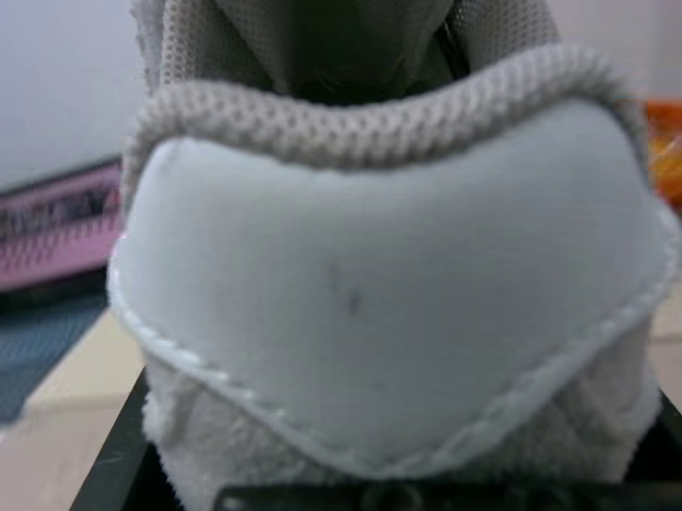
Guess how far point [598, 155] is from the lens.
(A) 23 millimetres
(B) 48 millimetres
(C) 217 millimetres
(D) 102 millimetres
B
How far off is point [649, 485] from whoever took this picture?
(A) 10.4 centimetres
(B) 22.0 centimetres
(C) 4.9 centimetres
C
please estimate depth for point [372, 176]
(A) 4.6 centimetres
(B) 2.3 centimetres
A
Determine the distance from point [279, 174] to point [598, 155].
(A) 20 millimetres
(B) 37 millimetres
B
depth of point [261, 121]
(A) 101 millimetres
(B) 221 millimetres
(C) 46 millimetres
C
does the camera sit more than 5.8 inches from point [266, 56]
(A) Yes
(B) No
B
